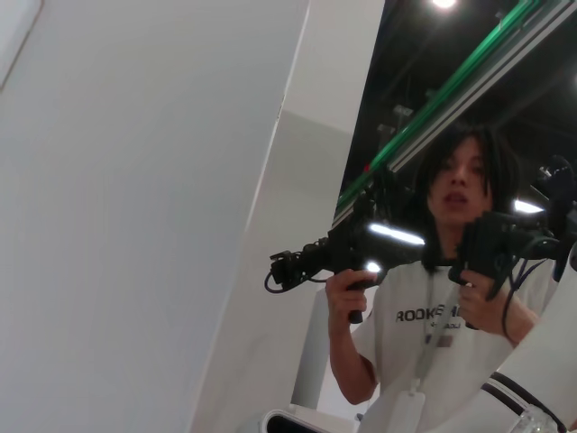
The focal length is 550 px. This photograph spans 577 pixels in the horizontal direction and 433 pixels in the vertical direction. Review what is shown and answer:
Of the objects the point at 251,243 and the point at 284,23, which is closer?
the point at 284,23

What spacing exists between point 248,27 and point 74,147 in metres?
0.329

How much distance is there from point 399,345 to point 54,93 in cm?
71.9

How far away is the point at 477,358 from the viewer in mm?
909

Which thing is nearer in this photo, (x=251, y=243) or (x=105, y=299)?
(x=105, y=299)

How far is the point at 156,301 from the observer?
2.413 ft

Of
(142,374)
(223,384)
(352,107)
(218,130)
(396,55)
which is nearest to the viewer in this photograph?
(142,374)

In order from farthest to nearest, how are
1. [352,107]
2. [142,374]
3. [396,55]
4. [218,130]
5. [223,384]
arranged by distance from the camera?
[396,55], [352,107], [223,384], [218,130], [142,374]

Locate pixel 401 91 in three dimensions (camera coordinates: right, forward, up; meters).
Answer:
(1.046, 4.854, 1.124)

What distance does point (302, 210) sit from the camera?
186.9 centimetres

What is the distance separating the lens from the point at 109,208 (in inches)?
29.72

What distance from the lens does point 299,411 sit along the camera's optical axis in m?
1.694

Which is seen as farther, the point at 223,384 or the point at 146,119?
the point at 223,384

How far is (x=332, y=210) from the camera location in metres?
1.891

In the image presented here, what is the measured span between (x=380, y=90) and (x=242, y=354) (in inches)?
144.72

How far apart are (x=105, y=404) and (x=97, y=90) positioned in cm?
43.3

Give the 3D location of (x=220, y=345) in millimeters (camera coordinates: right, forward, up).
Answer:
(-192, 1697, -392)

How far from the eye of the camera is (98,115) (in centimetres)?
78.8

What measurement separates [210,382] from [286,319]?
0.989 feet

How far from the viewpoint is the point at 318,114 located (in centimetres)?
197.3

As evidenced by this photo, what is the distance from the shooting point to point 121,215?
756 mm

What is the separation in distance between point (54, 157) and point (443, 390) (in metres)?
0.699

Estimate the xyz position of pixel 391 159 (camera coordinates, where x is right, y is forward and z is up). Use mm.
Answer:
(784, 3955, 432)
